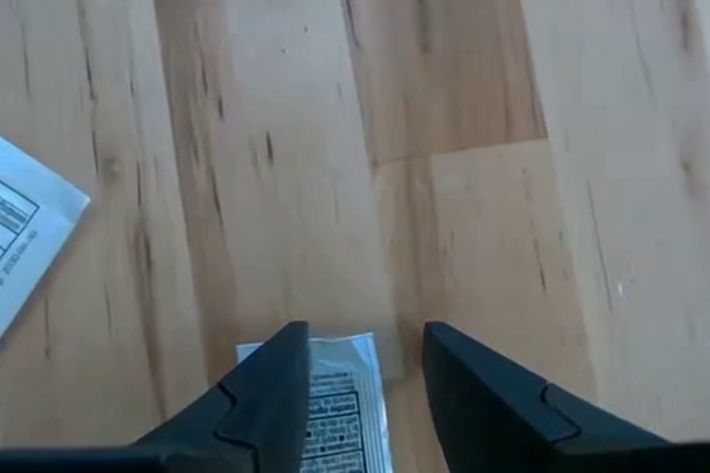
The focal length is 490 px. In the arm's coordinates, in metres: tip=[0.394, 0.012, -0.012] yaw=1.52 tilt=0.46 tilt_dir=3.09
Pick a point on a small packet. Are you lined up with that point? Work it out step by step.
Small packet: pixel (342, 424)
Going straight down, the gripper lands at: (367, 340)
Error right in the picture ≈ -0.005 m
Error up in the picture ≈ -0.018 m
Picture right, in the arm's axes = (cos(yaw), sin(yaw)) = (cos(1.52), sin(1.52)) = (0.051, 0.999)
Picture up, in the arm's axes = (-sin(yaw), cos(yaw)) = (-0.999, 0.051)
Move = error right × picture right + error up × picture up = -0.005 × (0.051, 0.999) + (-0.018) × (-0.999, 0.051) = (0.018, -0.006) m
Goal = tip + move = (0.394, 0.012) + (0.018, -0.006) = (0.412, 0.006) m
Length of the move = √(0.018² + (-0.006)²) = 0.019 m
Lined up (within 0.02 m)? 0.019 < 0.02, so yes
